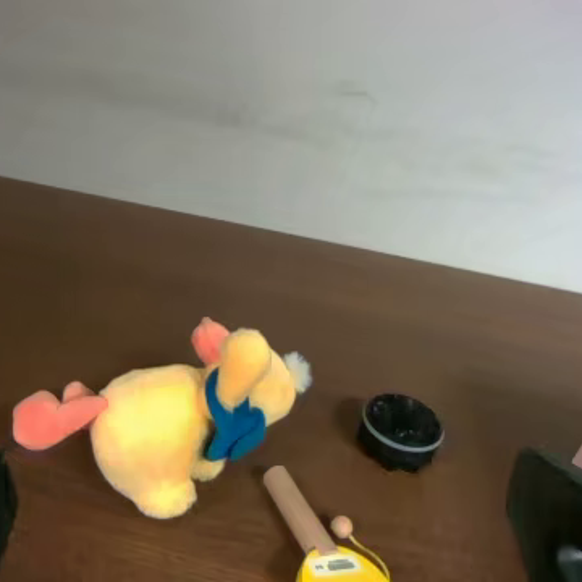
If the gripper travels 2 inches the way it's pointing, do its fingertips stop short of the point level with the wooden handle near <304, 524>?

Yes

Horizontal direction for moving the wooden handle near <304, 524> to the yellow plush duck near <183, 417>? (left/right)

Left

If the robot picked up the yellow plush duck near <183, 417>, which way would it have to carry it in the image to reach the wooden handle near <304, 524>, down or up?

Down

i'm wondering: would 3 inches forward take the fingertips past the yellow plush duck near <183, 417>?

No

